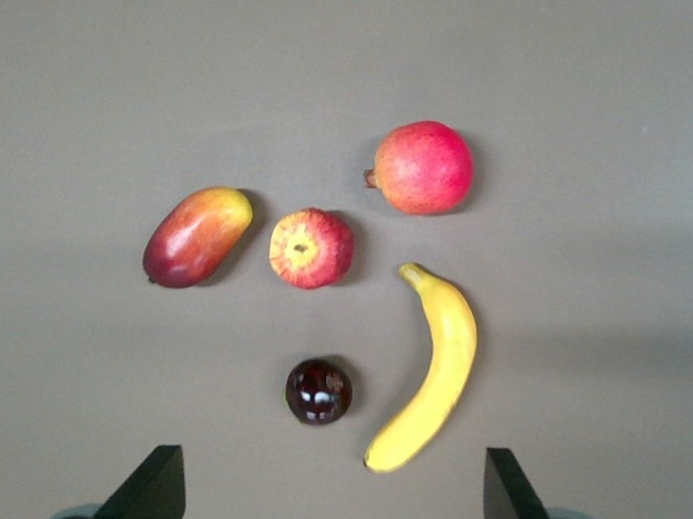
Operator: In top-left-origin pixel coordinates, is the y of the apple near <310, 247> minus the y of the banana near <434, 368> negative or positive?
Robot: negative
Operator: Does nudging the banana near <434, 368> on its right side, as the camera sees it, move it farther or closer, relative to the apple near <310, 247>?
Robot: closer
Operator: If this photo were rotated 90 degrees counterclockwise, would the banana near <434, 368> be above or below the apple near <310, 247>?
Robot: above
